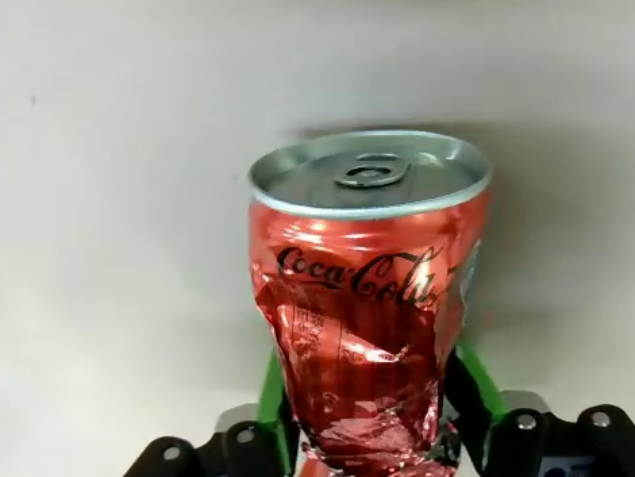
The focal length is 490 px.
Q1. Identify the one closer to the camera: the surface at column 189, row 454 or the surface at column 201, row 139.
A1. surface at column 189, row 454

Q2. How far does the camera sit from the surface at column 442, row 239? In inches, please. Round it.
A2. 4

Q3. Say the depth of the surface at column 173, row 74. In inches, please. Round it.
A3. 5

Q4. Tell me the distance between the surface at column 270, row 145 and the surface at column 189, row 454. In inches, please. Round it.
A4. 3

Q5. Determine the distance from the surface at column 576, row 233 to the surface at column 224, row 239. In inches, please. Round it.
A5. 4

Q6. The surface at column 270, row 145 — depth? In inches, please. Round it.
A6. 5

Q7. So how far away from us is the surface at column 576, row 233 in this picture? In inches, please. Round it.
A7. 4

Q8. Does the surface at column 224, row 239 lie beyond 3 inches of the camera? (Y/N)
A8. Y.

